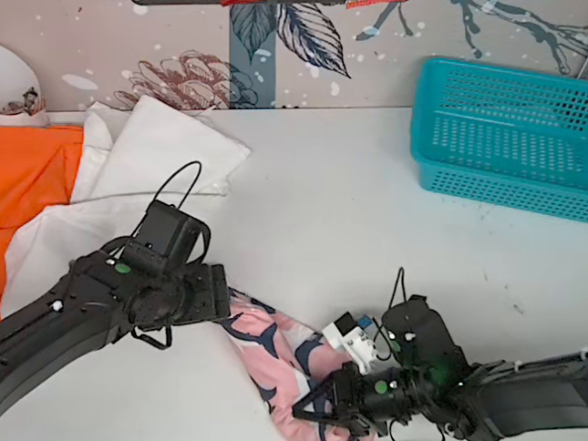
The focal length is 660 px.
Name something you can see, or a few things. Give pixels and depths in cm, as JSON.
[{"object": "teal plastic basket", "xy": [563, 149], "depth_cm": 117.4}]
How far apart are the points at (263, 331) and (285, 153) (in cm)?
38.6
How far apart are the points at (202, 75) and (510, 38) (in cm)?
56.1
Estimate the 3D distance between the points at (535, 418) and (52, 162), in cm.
78.9
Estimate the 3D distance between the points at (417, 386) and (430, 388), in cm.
1.4
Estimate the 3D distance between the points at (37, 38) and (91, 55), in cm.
9.7
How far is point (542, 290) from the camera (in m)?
1.01
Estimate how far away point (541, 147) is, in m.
1.18
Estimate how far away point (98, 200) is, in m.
1.05
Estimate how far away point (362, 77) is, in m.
1.24
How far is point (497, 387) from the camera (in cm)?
64.2
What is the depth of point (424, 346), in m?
0.73
